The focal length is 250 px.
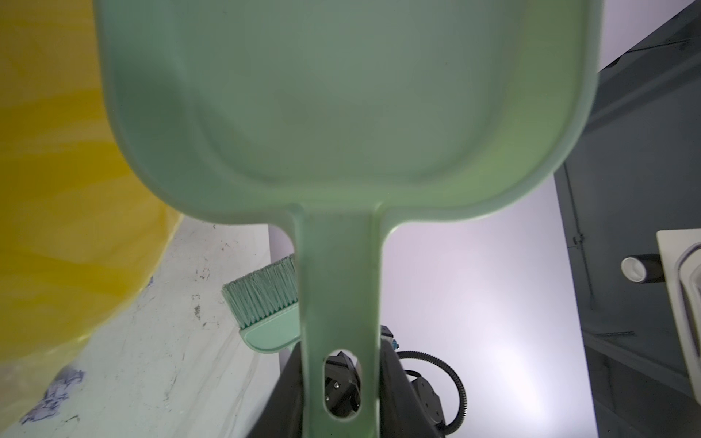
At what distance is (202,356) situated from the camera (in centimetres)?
47.9

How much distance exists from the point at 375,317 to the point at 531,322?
94.6 centimetres

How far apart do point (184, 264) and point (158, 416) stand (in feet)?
0.719

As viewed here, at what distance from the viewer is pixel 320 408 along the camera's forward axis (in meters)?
0.064

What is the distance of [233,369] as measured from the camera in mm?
565

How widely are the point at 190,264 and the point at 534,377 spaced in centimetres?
100.7

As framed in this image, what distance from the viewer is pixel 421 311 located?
821 millimetres

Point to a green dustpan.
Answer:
(342, 95)

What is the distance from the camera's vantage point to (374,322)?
2.80 inches

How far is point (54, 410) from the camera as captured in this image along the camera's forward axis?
26.3 cm

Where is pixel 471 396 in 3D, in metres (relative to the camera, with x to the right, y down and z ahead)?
(0.406, 0.543, 0.791)

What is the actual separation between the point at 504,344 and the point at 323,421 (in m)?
0.941

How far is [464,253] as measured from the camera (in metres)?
0.803

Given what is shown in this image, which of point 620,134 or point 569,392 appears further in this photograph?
point 620,134

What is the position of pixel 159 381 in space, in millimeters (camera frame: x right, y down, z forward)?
(-289, 243, 386)

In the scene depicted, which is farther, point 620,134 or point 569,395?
point 620,134

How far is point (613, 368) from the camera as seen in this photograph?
1.721 m

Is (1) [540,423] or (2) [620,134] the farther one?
(2) [620,134]
